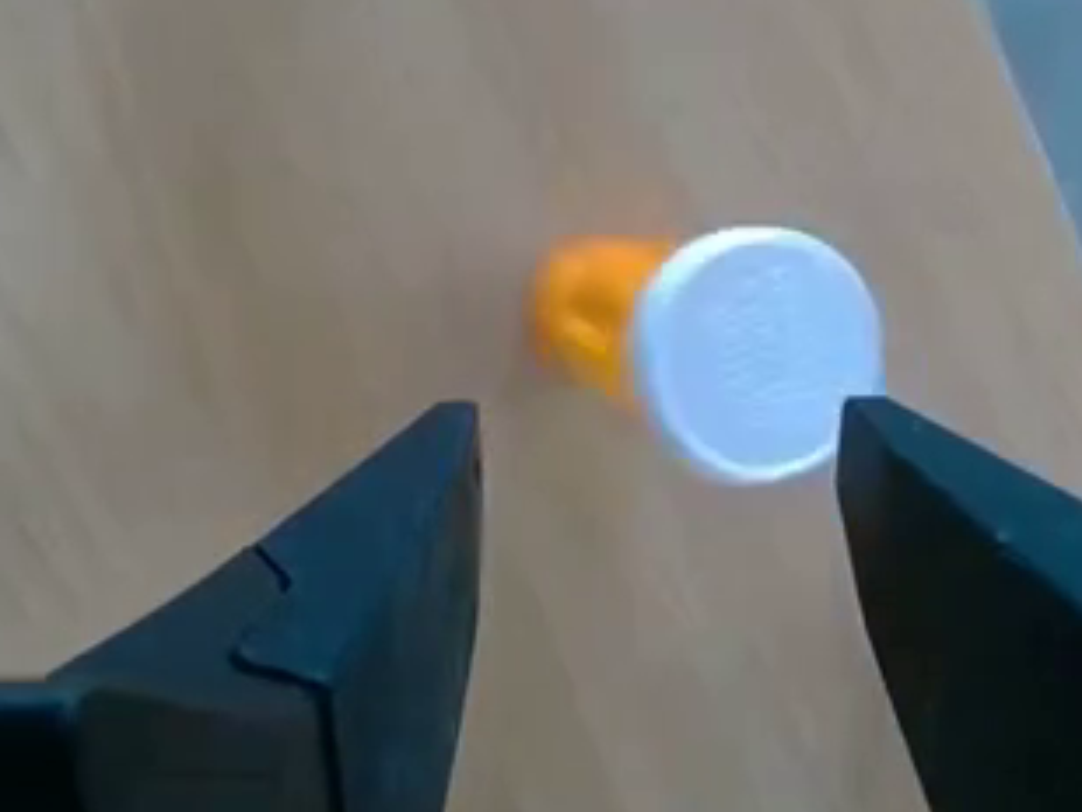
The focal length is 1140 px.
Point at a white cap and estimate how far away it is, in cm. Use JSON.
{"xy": [754, 337], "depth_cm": 11.5}
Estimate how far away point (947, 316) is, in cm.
19.4
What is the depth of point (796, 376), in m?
0.116
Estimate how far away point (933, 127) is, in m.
0.192
